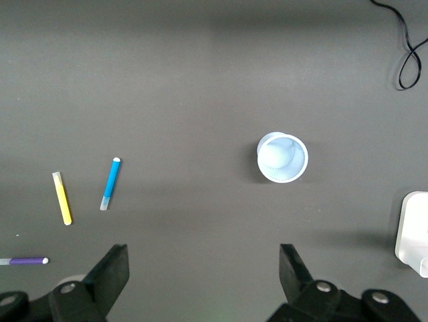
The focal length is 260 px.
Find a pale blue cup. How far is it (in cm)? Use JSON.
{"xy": [281, 158], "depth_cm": 55.5}
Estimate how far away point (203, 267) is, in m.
0.633
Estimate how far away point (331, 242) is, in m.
0.598
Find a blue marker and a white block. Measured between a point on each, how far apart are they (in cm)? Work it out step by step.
Blue marker: pixel (110, 183), depth ≈ 60.0 cm
White block: pixel (414, 233), depth ≈ 56.5 cm
Offset in the image plane ≈ 69.1 cm
Depth offset = 60.0 - 56.5 = 3.5 cm
Total distance = √(offset in the image plane² + depth offset²) = √(69.1² + 3.5²) = 69.2 cm
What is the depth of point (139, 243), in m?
0.633
